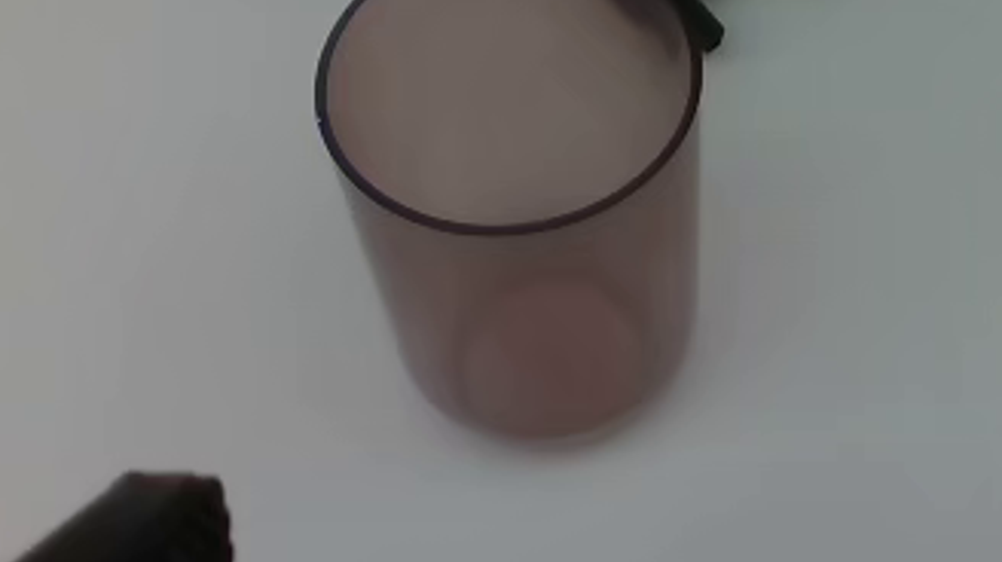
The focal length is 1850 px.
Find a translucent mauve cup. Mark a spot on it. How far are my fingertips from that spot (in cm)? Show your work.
Where the fingertips would meet: at (806, 526), depth ≈ 12.4 cm
Translucent mauve cup: at (511, 77), depth ≈ 37.6 cm
Forward = object depth − fingertip depth = 37.6 − 12.4 = 25.2 cm
Right of the fingertips ≈ -5.3 cm
Down from the fingertips ≈ -3.0 cm
Distance = √(forward² + right² + down²) = √(25.2² + (-5.3)² + (-3.0)²) = 25.9 cm
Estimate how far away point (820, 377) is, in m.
0.404
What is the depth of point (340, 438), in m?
0.395
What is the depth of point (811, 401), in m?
0.400
